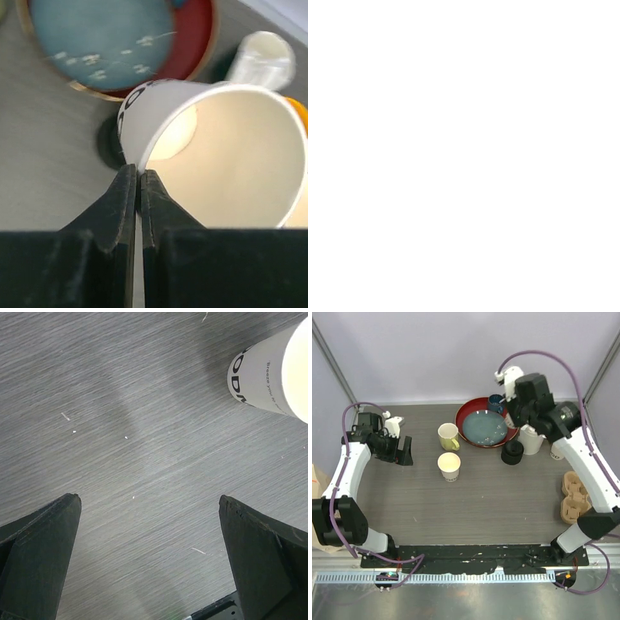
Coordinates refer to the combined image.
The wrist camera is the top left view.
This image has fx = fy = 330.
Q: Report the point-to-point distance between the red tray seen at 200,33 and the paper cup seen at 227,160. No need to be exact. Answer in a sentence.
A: As the crow flies, the red tray seen at 200,33 to the paper cup seen at 227,160 is 15 inches.
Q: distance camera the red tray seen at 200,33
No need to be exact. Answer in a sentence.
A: The distance between the camera and the red tray seen at 200,33 comes out to 21 inches.
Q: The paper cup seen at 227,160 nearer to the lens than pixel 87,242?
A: Nope
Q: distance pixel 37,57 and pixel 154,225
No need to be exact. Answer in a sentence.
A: The estimated distance from pixel 154,225 to pixel 37,57 is 18 inches.
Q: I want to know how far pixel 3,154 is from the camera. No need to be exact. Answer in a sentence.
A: The depth of pixel 3,154 is 18 inches.
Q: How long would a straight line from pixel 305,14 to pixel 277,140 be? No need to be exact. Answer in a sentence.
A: Pixel 305,14 and pixel 277,140 sit about 21 inches from each other.
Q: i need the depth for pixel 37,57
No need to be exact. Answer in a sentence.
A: The camera sees pixel 37,57 at a depth of 18 inches.
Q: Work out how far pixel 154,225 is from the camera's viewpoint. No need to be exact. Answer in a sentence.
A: The z-distance from the camera to pixel 154,225 is 3 inches.
